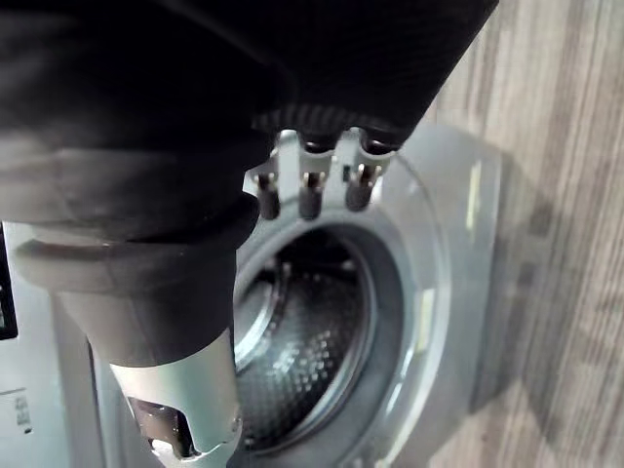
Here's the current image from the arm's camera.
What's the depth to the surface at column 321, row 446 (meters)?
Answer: Somewhere near 0.411 meters.
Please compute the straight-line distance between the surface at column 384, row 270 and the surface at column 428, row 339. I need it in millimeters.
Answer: approx 155 millimeters
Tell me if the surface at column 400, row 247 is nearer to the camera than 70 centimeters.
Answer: yes
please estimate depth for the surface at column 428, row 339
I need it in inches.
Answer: Estimated at 18.1 inches.
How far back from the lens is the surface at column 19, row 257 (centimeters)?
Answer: Looks like 5.6 centimeters.
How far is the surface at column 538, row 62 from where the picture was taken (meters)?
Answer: 0.522 meters from the camera.
